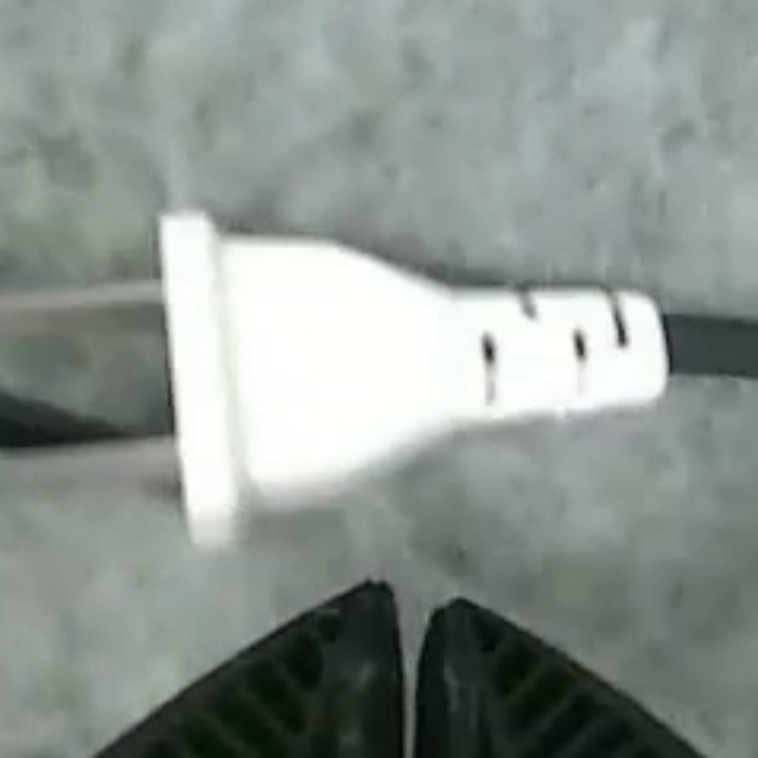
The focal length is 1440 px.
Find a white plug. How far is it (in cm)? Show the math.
Pixel: (325, 359)
Opposite edges: (174, 381), (664, 337)
Size in pixels = √((664 − 174)² + (381 − 337)²) = 492 px
Physical size ≈ 4.8 cm
Distance = focal length × physical size / size in pixels = 1440 × 4.8 / 492 = 14.0 cm
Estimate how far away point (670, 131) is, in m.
0.14
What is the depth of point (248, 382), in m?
0.13
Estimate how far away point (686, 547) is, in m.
0.16
